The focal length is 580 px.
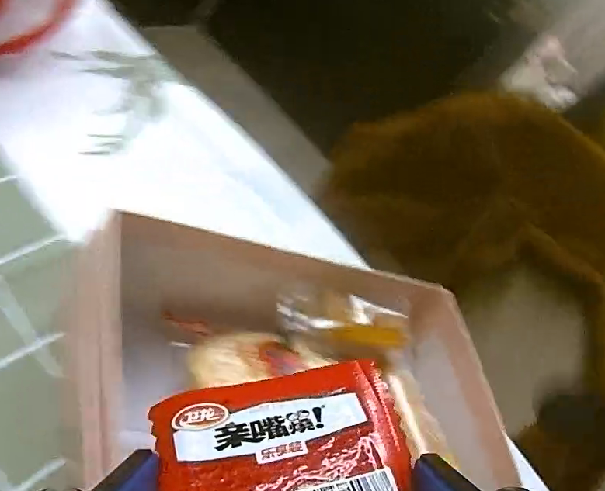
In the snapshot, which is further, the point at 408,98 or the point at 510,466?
the point at 408,98

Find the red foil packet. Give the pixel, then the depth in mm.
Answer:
[284, 471], 132 mm

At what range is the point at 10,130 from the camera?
0.305 m

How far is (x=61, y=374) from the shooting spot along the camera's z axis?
0.757 ft

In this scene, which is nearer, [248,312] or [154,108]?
[248,312]

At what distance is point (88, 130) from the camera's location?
342 millimetres

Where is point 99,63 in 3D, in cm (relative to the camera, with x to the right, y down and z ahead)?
(-14.2, -13.3, 38.5)

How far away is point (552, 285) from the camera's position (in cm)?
61.8

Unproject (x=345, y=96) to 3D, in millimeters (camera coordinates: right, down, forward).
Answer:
(155, -542, 2061)

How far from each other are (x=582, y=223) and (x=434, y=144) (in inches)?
7.75

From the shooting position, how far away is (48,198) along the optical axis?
0.953ft

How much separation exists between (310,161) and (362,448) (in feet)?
6.576

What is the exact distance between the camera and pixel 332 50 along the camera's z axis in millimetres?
2039

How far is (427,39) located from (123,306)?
5.917 feet

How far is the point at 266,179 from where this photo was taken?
395 mm

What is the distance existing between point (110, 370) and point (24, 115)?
0.216m

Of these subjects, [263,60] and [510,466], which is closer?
[510,466]

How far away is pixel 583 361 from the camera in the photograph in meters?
0.572
